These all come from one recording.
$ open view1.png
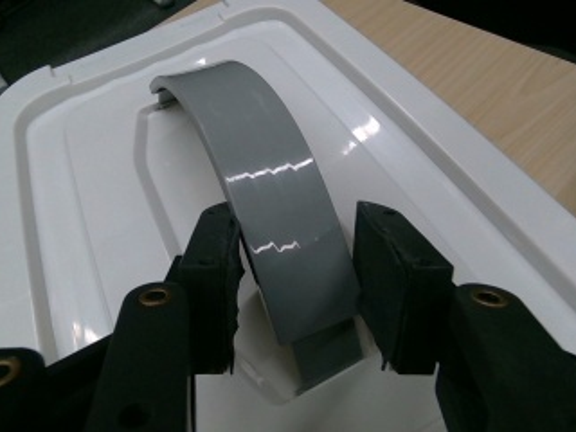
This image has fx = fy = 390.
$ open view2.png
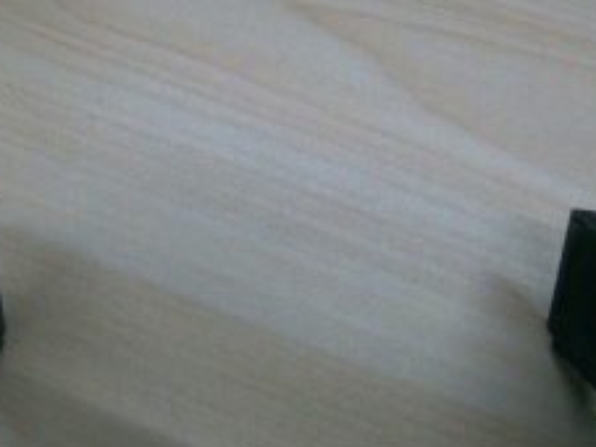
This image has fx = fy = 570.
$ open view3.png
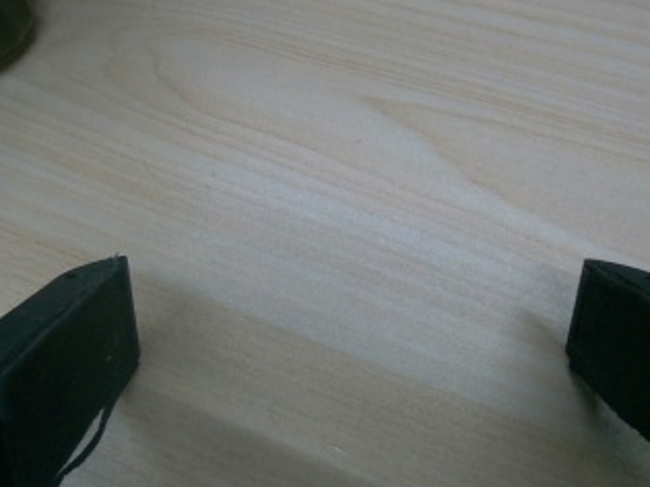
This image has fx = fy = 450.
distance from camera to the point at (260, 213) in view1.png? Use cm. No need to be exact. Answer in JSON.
{"answer_cm": 11}
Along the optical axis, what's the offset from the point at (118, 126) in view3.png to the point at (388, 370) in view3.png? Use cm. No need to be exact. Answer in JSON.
{"answer_cm": -3}
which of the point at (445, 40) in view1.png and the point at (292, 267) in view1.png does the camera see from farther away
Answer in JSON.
{"answer": "point at (445, 40) in view1.png"}
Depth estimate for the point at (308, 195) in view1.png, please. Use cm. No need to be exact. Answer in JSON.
{"answer_cm": 12}
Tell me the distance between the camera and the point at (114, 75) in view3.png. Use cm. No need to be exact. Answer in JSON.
{"answer_cm": 13}
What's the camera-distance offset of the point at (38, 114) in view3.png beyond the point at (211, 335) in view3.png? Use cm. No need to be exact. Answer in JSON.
{"answer_cm": 3}
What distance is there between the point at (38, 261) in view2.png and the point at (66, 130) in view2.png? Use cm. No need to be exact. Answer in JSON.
{"answer_cm": 3}
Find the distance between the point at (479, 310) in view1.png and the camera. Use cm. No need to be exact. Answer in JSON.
{"answer_cm": 7}
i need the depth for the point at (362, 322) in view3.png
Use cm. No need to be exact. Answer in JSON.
{"answer_cm": 10}
